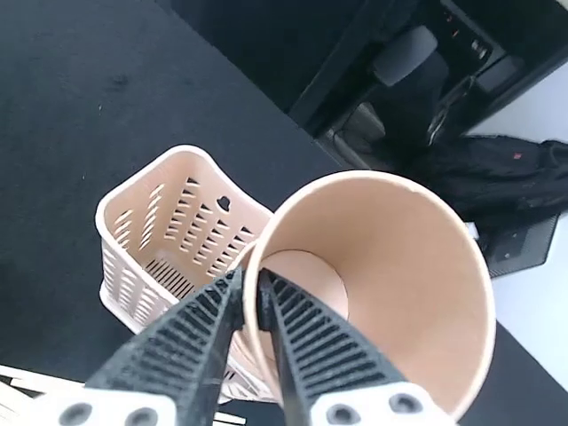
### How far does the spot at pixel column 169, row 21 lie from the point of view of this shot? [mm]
The spot at pixel column 169, row 21 sits about 447 mm away.

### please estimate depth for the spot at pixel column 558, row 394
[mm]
Its depth is about 463 mm.

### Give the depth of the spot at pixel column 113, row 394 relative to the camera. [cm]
It's roughly 7.5 cm from the lens.

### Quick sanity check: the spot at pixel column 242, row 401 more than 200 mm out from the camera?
Yep

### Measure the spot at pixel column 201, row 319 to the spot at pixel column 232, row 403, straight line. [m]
About 0.264 m.

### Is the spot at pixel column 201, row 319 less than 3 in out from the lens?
Nope

